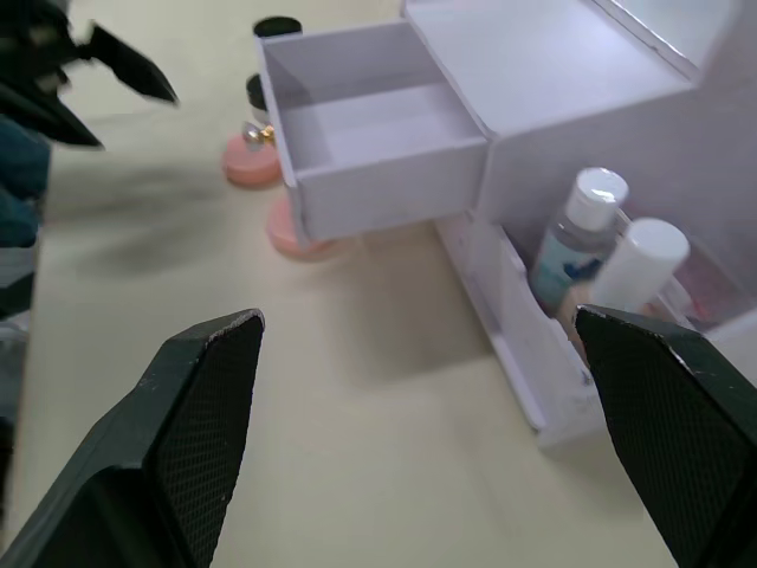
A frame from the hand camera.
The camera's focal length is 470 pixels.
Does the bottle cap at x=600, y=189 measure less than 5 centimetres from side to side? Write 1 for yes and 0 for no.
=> 1
